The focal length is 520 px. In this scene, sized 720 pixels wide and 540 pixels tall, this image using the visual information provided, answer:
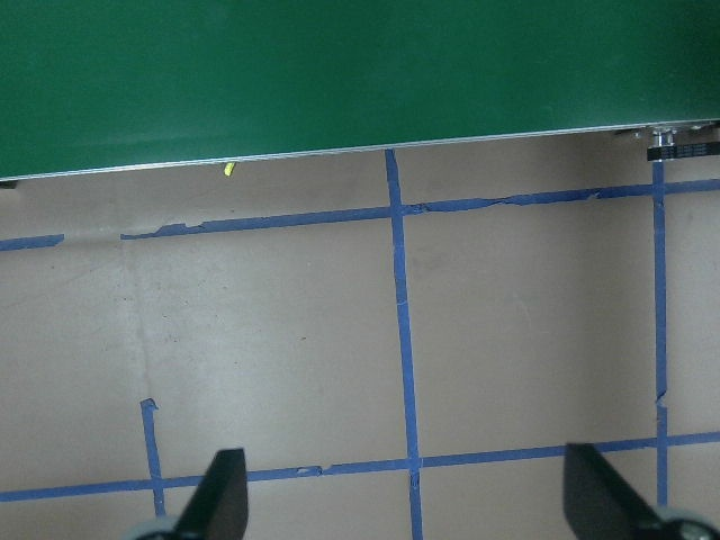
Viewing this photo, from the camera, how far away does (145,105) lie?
38.4 centimetres

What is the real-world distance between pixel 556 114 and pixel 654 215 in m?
0.164

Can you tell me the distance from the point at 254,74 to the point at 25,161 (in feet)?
0.603

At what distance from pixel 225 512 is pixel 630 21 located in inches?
16.66

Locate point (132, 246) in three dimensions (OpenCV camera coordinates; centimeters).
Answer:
(-21.1, -2.0, 47.3)

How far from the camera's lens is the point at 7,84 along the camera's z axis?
382 millimetres

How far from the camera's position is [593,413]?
495mm

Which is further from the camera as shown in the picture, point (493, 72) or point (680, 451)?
point (680, 451)

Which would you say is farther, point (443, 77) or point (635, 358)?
point (635, 358)

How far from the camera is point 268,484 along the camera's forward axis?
49.9 cm

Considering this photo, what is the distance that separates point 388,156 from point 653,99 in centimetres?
21.1

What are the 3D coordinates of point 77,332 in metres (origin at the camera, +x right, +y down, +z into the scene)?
(-0.267, 0.058, 0.481)

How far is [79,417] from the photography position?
0.491m

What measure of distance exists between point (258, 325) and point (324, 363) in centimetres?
7.1

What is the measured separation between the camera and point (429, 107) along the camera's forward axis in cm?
38.6

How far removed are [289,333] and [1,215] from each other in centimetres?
28.1

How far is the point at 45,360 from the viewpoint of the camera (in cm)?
48.4

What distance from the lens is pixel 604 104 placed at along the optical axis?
0.388 meters

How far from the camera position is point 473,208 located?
472 mm

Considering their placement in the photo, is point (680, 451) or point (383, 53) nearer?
point (383, 53)

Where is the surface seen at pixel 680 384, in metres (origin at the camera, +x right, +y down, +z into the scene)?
(0.299, 0.109, 0.492)
